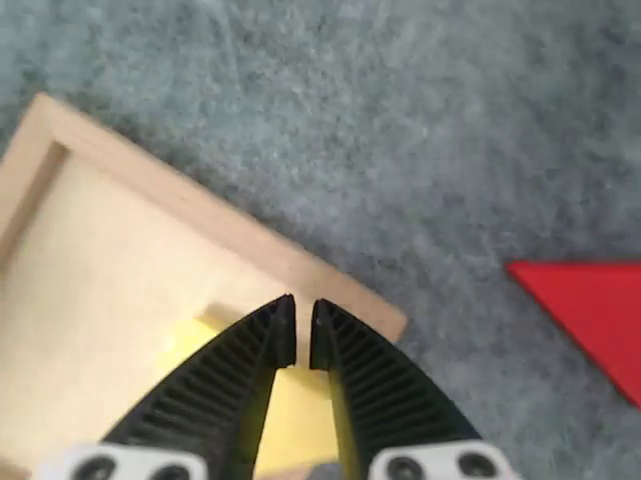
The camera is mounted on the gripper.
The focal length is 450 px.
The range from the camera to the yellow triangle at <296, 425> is 13.5 centimeters.
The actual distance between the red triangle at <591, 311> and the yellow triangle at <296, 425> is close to 9.5 centimeters.
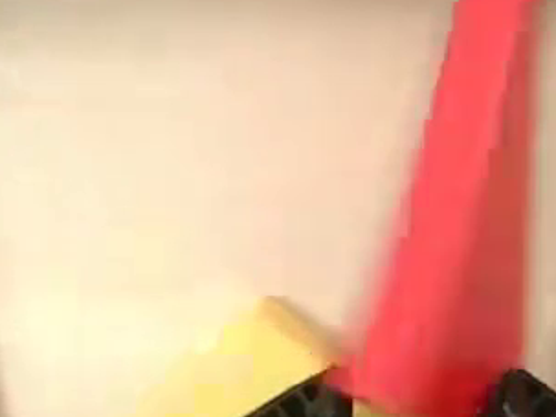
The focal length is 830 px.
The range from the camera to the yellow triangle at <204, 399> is 14.9 centimeters.
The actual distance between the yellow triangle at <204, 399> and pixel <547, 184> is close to 7.1 centimeters.
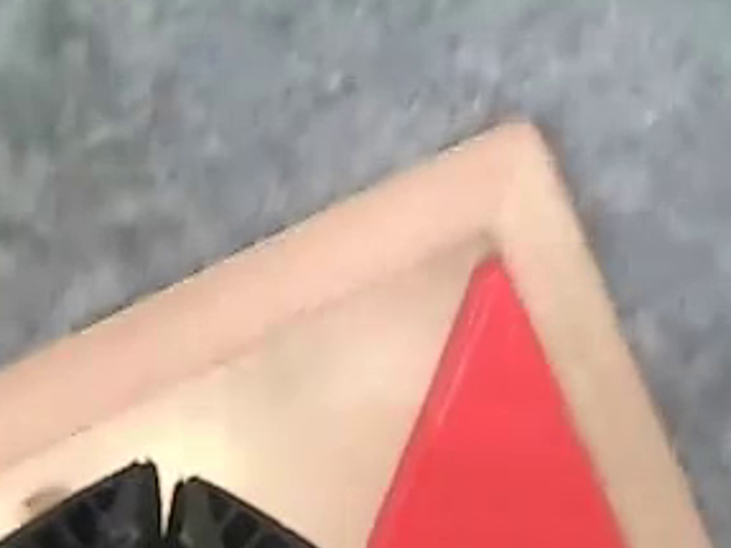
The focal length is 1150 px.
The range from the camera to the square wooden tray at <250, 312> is 14.5 centimeters.
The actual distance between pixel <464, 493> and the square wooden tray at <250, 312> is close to 3.6 centimeters.
